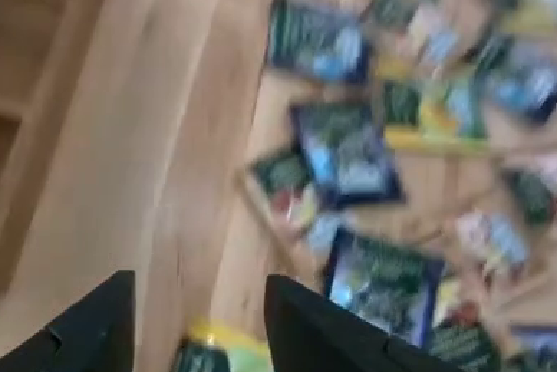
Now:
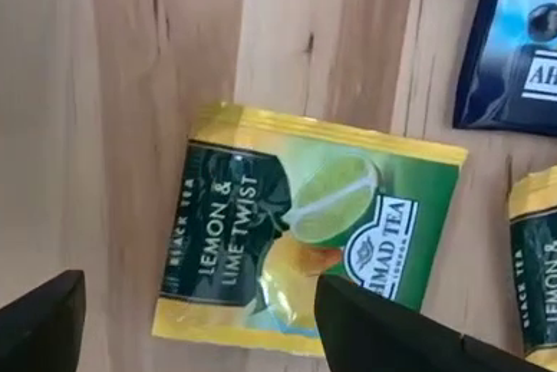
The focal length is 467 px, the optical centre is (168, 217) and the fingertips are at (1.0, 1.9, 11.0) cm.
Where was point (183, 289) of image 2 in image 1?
out of view
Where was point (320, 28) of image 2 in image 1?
[251, 296]
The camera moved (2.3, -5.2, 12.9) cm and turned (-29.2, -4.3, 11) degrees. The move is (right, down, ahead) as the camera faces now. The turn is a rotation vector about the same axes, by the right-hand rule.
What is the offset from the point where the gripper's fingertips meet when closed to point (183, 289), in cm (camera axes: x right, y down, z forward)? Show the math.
Same point in image 1: out of view, so can't triangulate
Depth ≈ 13.2 cm
Right of the camera = (x - centre x) · depth / focal length = (183 - 168) · 13.2 / 467 = 0.4 cm
Down from the camera = (y - centre y) · depth / focal length = (289 - 217) · 13.2 / 467 = 2.0 cm
From the fingertips = (right, down, depth) - fingertips = (0.4, 2.0, 13.2) - (1.0, 1.9, 11.0) = (-0.6, 0.1, 2.2) cm
Between the fingers? no
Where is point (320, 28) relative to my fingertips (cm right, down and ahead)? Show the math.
Same point in image 1: (251, 296)
Lens distortion: small
With the camera's turn undone = (251, 296) rotated by (29.2, 4.3, -11) degrees = (284, 28)
Parallax in x = 284 - 320 = -36 px
Pixels from centre = 284 - 168 = 116 px
Depth = (focal length · move right - pixels from centre · move ahead) / parallax = (467 · 2.3 - 116 · 12.9) / (-36) = (1074.1 - 1496.4) / (-36) = -422.3 / (-36) = 11.7 cm
Right of the camera = (x - centre x) · depth / focal length = (320 - 168) · 11.7 / 467 = 3.8 cm
Down from the camera = (y - centre y) · depth / focal length = (28 - 217) · 11.7 / 467 = -4.7 cm
From the fingertips = (right, down, depth) - fingertips = (3.8, -4.7, 11.7) - (1.0, 1.9, 11.0) = (2.8, -6.6, 0.7) cm
Between the fingers? no
